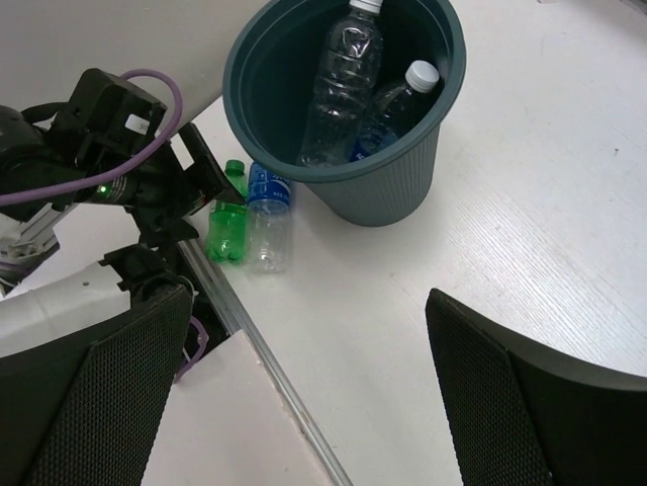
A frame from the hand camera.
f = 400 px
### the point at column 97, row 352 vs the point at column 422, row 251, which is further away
The point at column 422, row 251

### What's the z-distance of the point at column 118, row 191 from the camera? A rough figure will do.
Approximately 39 centimeters

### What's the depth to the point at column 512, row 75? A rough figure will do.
Approximately 56 centimeters

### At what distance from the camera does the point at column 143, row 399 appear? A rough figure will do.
Approximately 11 centimeters

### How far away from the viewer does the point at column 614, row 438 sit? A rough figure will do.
Approximately 6 centimeters

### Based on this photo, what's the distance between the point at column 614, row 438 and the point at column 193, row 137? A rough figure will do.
Approximately 49 centimeters

